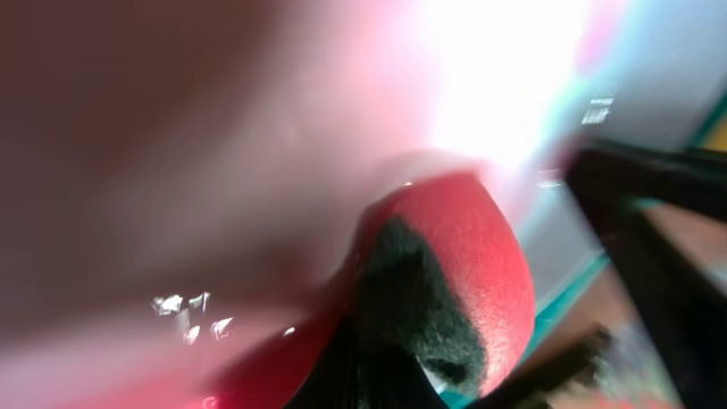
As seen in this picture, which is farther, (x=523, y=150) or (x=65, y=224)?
(x=523, y=150)

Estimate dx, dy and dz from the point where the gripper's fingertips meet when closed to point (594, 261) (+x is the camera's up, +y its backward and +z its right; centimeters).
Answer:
(0.6, -8.3, 11.2)

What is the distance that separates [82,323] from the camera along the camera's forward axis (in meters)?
0.060

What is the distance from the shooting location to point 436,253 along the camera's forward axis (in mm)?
78

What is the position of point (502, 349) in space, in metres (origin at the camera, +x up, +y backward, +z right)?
(-0.032, -0.083, 0.031)

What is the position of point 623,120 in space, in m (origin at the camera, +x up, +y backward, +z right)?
(0.023, -0.098, 0.069)

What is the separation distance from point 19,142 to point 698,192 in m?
0.126

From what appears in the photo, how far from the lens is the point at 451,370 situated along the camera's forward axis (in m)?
0.082

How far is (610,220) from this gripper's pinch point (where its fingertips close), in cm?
7.4

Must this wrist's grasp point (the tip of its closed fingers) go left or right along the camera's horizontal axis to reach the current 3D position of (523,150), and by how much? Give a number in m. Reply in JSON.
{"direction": "right", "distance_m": 0.038}

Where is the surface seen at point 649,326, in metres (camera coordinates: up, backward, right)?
(-0.032, -0.096, 0.074)

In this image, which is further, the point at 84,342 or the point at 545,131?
the point at 545,131

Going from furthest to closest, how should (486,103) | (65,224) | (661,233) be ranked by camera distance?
(661,233), (486,103), (65,224)

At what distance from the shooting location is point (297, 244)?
0.230 feet

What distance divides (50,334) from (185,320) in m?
0.020

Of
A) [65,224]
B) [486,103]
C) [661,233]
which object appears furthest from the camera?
[661,233]

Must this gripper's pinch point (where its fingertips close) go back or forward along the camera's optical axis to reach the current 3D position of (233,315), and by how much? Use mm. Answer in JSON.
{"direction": "back", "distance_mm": 20}

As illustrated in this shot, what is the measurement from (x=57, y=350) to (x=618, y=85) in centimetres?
12.6

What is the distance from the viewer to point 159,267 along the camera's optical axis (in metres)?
0.060

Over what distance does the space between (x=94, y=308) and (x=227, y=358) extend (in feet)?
0.108

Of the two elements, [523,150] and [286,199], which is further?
[523,150]

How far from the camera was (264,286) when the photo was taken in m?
0.074

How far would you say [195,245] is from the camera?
6.1cm

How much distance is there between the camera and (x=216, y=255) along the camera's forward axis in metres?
0.063

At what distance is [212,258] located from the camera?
63 millimetres

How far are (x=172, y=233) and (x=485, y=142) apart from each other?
6.1 centimetres

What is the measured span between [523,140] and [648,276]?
5.1 centimetres
